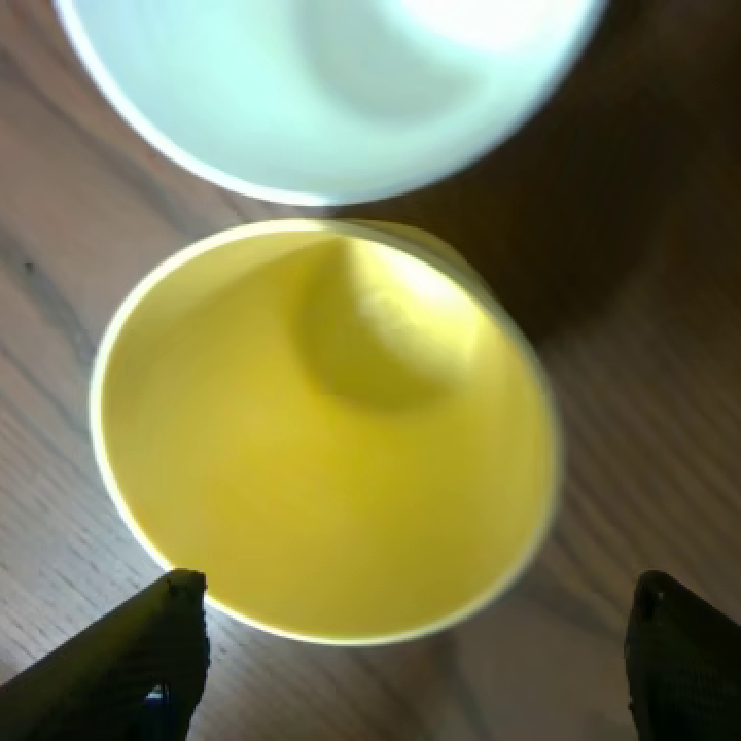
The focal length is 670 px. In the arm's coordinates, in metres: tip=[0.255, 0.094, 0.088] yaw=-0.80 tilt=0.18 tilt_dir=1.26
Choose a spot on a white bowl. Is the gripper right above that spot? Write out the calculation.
White bowl: pixel (243, 75)
Spot straight below the gripper: (431, 390)
Offset right in the picture: about -0.035 m
Offset up in the picture: about 0.077 m
Picture right, in the arm's axes = (cos(yaw), sin(yaw)) = (cos(-0.80), sin(-0.80)) = (0.697, -0.717)
Picture up, in the arm's axes = (-sin(yaw), cos(yaw)) = (0.717, 0.697)
Move = offset right * picture right + offset up * picture up = -0.035 * (0.697, -0.717) + 0.077 * (0.717, 0.697) = (0.031, 0.079) m
Goal = tip + move = (0.255, 0.094) + (0.031, 0.079) = (0.286, 0.173) m
Distance to move = sqrt(0.031^2 + 0.079^2) = 0.085 m
Lined up (within 0.02 m)? 0.085 >= 0.02, so no
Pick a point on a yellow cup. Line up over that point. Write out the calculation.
Yellow cup: pixel (326, 435)
Spot straight below the gripper: (431, 390)
Offset right in the picture: about -0.027 m
Offset up in the picture: about -0.007 m
Picture right, in the arm's axes = (cos(yaw), sin(yaw)) = (cos(-0.80), sin(-0.80)) = (0.697, -0.717)
Picture up, in the arm's axes = (-sin(yaw), cos(yaw)) = (0.717, 0.697)
Move = offset right * picture right + offset up * picture up = -0.027 * (0.697, -0.717) + (-0.007) * (0.717, 0.697) = (-0.024, 0.014) m
Goal = tip + move = (0.255, 0.094) + (-0.024, 0.014) = (0.231, 0.108) m
Distance to move = sqrt((-0.024)^2 + 0.014^2) = 0.028 m
Lined up to begin with (within 0.02 m)? 0.028 >= 0.02, so no
